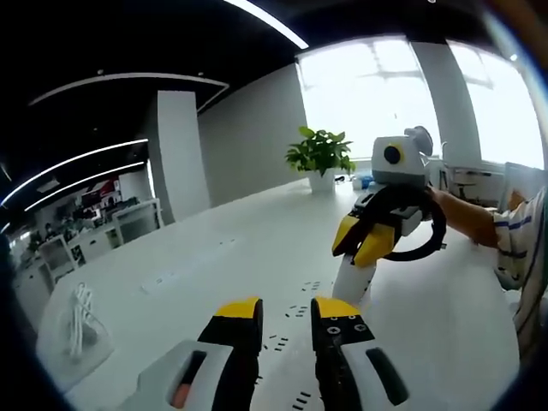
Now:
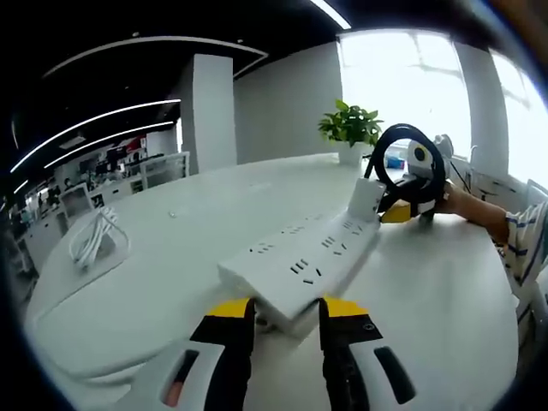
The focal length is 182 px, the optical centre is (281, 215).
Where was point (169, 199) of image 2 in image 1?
[142, 262]
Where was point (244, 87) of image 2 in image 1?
[208, 122]
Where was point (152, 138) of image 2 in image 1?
[125, 180]
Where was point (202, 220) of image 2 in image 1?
[177, 298]
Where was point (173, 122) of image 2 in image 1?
[144, 163]
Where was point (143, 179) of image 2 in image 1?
[117, 230]
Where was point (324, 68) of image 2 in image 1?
[286, 92]
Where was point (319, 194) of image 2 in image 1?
[297, 246]
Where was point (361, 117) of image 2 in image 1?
[329, 141]
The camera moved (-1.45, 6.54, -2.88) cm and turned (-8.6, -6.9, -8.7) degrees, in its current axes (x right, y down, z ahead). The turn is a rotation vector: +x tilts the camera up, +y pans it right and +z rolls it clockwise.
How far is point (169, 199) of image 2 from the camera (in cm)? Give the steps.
Match in image 1: (142, 262)
Lens distortion: too large to triangulate
Depth ≈ 48.4 cm
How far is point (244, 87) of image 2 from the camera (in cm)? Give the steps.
Match in image 1: (208, 122)
Lens distortion: too large to triangulate
Depth ≈ 296.2 cm
